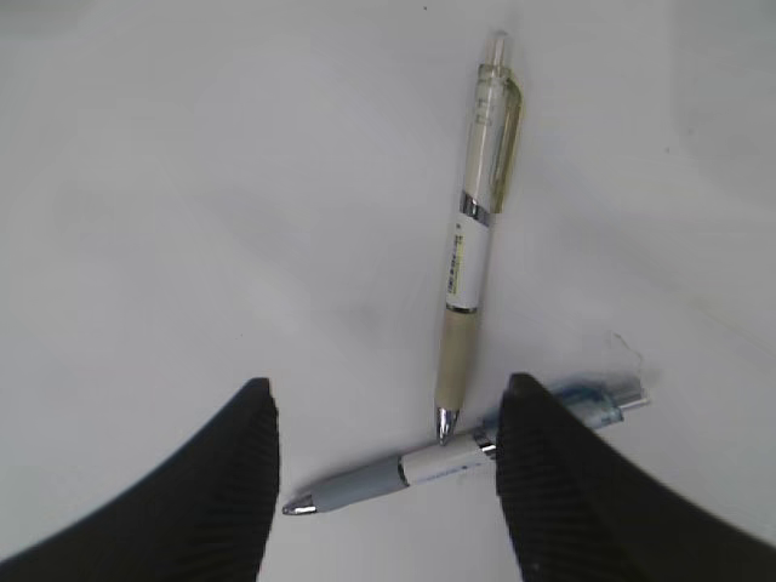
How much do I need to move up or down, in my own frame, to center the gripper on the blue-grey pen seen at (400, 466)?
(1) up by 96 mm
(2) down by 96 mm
2
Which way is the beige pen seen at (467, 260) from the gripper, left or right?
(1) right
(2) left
1
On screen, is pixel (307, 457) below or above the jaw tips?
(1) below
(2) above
1
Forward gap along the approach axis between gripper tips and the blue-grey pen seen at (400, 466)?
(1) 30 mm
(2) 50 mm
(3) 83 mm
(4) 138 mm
3
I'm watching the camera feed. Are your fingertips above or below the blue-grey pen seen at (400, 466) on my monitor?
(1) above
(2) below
1
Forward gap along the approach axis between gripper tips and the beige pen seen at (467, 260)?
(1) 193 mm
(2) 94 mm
2
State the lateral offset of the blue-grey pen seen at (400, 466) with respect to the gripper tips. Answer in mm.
Right by 8 mm.
